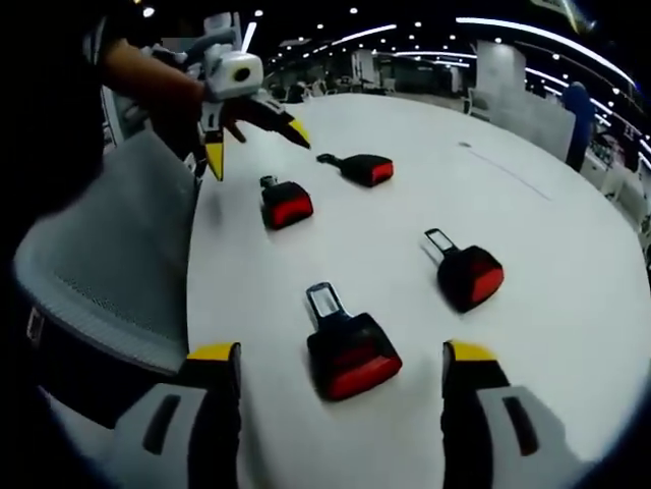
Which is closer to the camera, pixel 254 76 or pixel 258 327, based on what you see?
pixel 258 327

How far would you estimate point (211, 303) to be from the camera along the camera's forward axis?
17.4cm

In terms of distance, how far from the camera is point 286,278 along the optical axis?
0.188 meters

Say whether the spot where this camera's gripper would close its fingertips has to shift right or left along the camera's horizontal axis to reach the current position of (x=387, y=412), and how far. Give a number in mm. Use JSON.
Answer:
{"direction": "right", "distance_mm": 30}

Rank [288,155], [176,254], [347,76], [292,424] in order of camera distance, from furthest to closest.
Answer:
1. [347,76]
2. [288,155]
3. [176,254]
4. [292,424]

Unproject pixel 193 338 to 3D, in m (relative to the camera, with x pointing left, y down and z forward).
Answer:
(0.122, 0.078, 0.148)

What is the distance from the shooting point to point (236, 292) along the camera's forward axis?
0.592 ft

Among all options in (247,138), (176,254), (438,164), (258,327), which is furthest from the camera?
(247,138)

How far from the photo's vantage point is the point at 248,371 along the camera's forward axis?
0.426 feet

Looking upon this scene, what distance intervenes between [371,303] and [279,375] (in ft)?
0.292

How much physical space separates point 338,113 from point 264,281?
777 millimetres

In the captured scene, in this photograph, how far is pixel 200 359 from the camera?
0.082 meters

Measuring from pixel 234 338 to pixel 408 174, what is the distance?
311 mm

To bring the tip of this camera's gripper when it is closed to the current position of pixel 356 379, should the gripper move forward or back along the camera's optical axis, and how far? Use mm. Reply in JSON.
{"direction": "back", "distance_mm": 23}

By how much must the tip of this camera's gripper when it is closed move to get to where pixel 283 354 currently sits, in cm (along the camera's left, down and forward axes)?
(4.0, 1.3, 1.4)

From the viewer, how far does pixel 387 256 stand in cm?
19.4

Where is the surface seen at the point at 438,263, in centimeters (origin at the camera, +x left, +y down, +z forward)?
(-9.8, 1.2, 18.2)

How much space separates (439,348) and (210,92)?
0.365m

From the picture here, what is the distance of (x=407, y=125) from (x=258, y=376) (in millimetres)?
668

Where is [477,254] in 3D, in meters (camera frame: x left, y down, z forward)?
(-0.116, 0.003, 0.145)

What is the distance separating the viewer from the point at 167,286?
0.195 metres

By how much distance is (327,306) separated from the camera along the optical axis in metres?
0.159

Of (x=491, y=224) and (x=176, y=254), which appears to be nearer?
(x=491, y=224)

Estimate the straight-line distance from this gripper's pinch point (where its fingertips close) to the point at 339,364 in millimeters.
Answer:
19

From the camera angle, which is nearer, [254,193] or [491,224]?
[491,224]

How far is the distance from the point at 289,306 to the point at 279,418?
0.090 meters

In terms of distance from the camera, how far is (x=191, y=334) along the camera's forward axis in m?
0.151
